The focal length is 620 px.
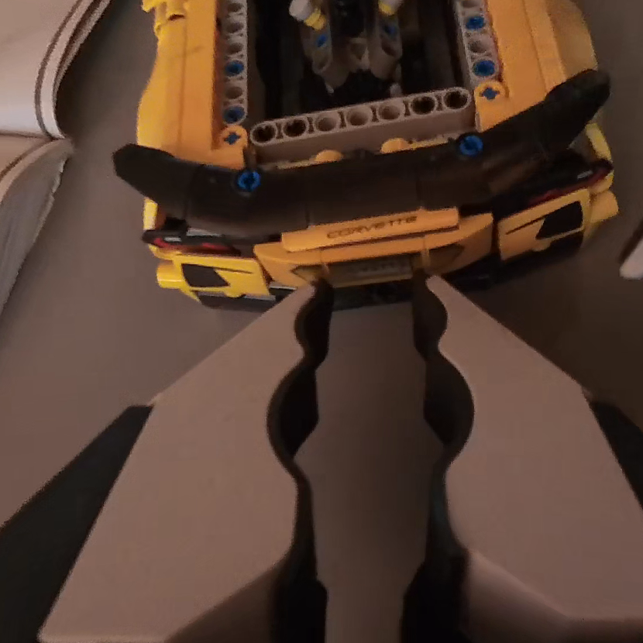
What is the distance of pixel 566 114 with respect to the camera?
0.13 m

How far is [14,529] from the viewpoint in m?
0.08

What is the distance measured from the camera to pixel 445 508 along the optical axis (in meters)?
0.08

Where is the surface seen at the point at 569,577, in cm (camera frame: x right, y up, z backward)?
(2.8, -2.8, -6.6)

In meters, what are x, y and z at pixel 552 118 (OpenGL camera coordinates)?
(0.049, 0.042, -0.127)

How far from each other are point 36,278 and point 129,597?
16.6cm

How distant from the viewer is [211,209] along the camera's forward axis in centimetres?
13.9

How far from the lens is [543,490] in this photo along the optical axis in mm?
77

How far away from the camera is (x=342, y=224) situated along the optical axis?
139 mm

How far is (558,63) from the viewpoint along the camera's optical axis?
0.475 ft

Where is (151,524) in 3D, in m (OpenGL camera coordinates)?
(-0.020, -0.025, -0.077)

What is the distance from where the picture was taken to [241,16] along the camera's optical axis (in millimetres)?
178

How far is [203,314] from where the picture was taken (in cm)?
19.3
